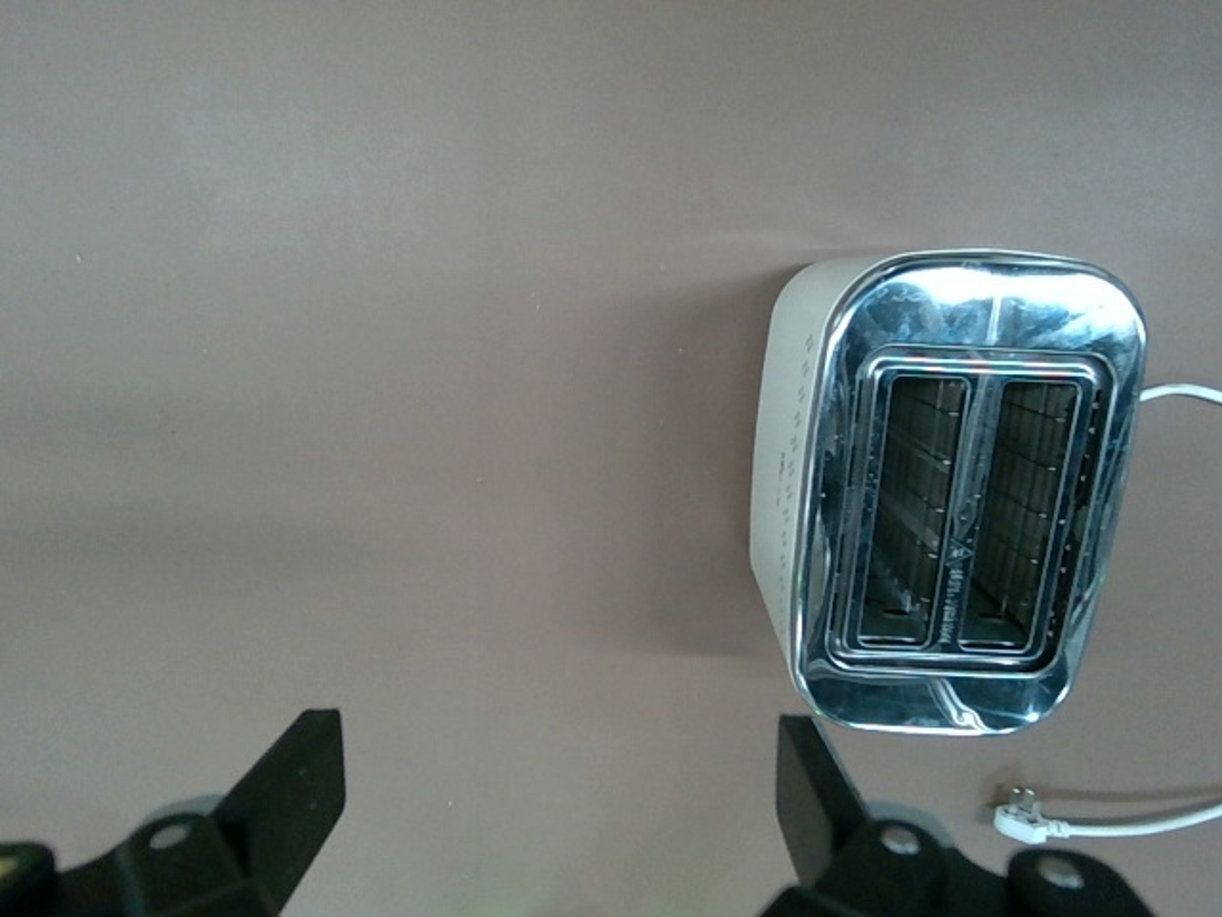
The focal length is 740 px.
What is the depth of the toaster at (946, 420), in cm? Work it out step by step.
Physical size ≈ 24.5 cm
Endpoints: (912, 731), (966, 250)
Apparent size = √((966 - 912)² + (731 - 250)²) = 484 px
Depth = focal length × physical size / apparent size = 740 × 24.5 / 484 = 37.5 cm
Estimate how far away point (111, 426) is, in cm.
54.4
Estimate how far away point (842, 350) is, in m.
0.341
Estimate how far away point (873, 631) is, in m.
0.386
